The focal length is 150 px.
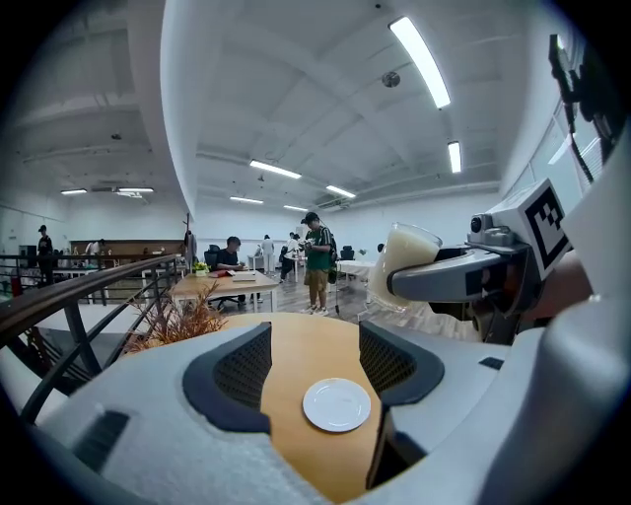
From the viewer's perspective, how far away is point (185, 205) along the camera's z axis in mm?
2783

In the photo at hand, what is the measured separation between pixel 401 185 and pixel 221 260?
17.913 feet

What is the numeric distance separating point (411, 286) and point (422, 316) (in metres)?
2.826

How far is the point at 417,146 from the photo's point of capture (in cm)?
295.8

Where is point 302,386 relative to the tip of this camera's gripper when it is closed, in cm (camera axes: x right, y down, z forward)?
(-4.4, 30.4, 20.3)

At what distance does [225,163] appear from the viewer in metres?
3.298

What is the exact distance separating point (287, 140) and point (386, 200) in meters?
3.857

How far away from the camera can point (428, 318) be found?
198.8cm

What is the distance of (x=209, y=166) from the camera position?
3.473 metres

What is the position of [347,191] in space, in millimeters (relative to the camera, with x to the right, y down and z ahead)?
(984, -1851, 4420)

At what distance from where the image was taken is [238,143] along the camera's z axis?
287.7 centimetres

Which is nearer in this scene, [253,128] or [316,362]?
[316,362]

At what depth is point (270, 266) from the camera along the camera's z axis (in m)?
5.816

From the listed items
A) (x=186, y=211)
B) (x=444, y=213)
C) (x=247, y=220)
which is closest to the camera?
(x=186, y=211)

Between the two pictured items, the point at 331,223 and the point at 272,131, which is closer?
the point at 272,131

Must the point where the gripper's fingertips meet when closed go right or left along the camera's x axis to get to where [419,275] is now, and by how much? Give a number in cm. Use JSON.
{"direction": "right", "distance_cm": 7.0}

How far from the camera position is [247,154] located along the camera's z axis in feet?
10.990

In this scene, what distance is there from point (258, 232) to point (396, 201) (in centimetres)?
573.6

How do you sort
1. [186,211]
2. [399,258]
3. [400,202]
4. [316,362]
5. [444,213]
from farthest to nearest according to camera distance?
[400,202]
[444,213]
[186,211]
[316,362]
[399,258]

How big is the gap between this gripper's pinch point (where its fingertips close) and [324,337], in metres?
0.543

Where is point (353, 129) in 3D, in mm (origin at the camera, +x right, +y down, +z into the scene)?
(853, -2771, 2794)

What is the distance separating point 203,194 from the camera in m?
4.750

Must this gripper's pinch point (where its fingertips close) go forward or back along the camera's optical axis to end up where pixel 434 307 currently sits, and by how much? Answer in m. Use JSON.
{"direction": "forward", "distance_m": 0.028}

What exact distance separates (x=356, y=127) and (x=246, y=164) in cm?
297.0

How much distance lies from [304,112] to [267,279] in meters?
3.115

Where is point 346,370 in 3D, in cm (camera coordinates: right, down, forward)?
(9.1, 35.9, 37.2)

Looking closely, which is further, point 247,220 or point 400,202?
point 247,220
